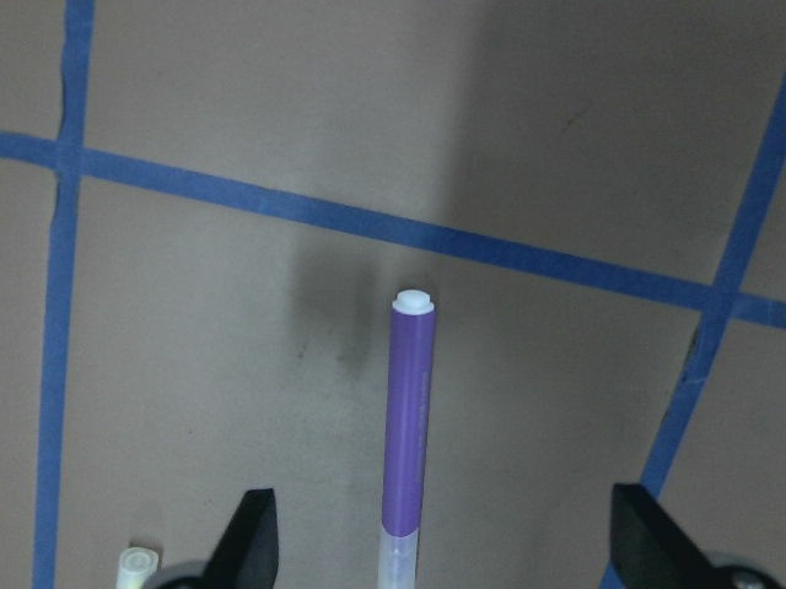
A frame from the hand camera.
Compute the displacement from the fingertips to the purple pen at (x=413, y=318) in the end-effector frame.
The purple pen is 7 mm left, 44 mm up and 50 mm forward.

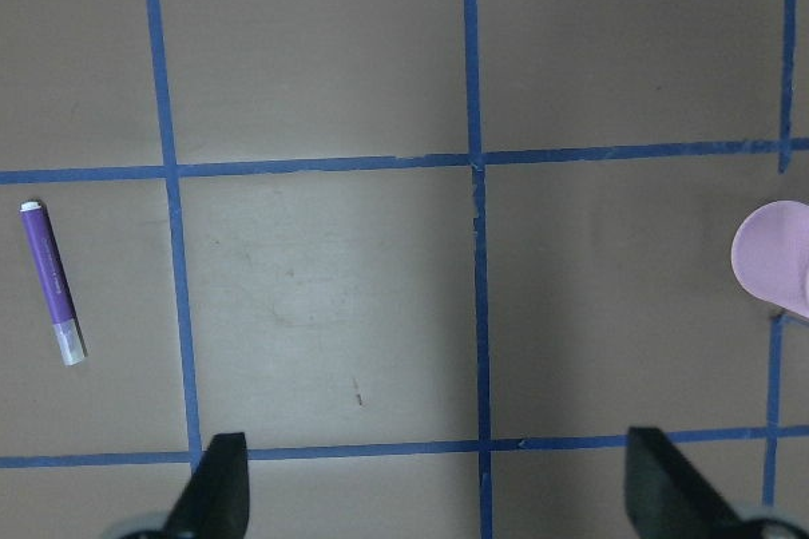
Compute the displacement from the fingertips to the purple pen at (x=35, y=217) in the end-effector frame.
The purple pen is 288 mm left, 23 mm up and 327 mm forward.

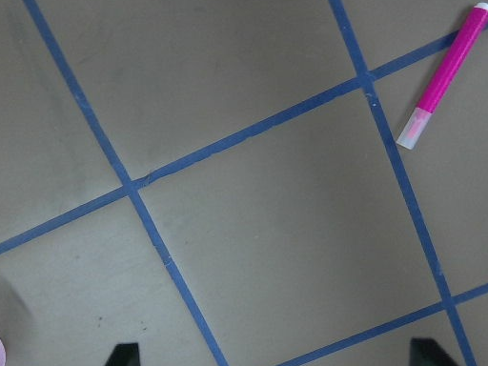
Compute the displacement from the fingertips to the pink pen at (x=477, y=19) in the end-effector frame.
The pink pen is 186 mm right, 177 mm up and 228 mm forward.

